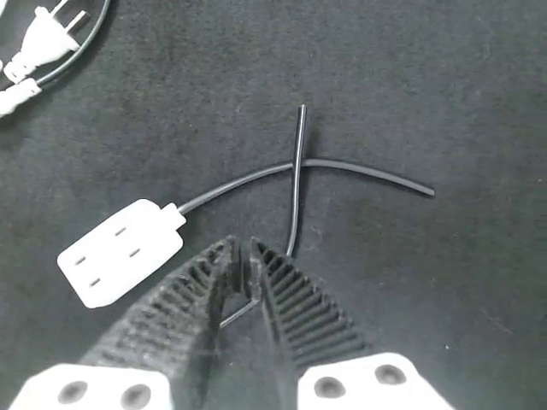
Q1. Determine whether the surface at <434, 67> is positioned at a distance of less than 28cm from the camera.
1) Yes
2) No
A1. 1

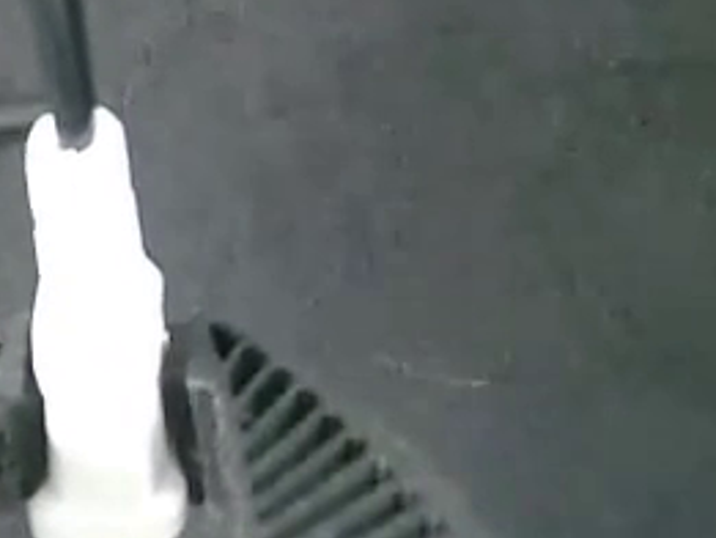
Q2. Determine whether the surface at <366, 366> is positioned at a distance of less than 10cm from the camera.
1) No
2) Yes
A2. 1

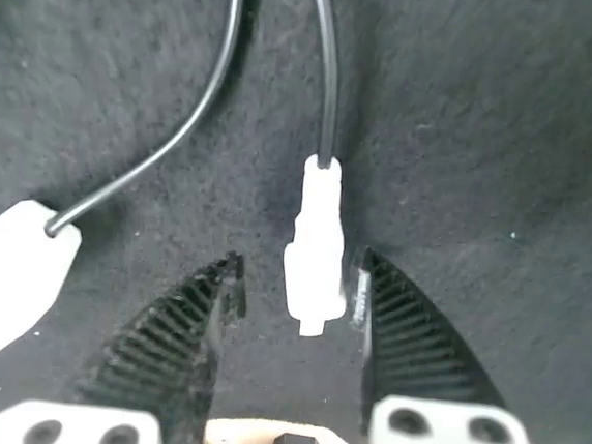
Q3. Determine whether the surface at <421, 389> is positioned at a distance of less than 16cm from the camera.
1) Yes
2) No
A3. 1

